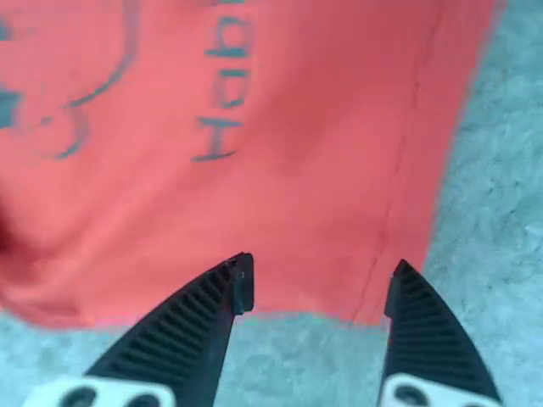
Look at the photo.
**What depth does the camera see the spot at (456, 329) at? Reply in plain English.**
The camera is separated from the spot at (456, 329) by 91 mm.

**Give me the range from the camera to the spot at (107, 153). Reply in plain English.**
The spot at (107, 153) has a depth from the camera of 146 mm.

**Q: distance between the spot at (286, 273) and the spot at (297, 386)? Reply in plain English.**
Straight-line distance, the spot at (286, 273) to the spot at (297, 386): 85 mm.

**Based on this photo, what's the distance between the spot at (456, 329) and the spot at (127, 227)? Reply in plain English.**
From the spot at (456, 329) to the spot at (127, 227) it is 125 mm.

**camera to the spot at (297, 386) distance pls
Reply in plain English.**
Relative to the camera, the spot at (297, 386) sits at a depth of 213 mm.

**What's the camera depth reading for the spot at (66, 209)? Reply in plain English.**
The spot at (66, 209) sits 157 mm from the camera.

**How far is the spot at (127, 227) from where the picture was taken? Reply in plain English.**
Measured from the camera, the spot at (127, 227) is 158 mm away.

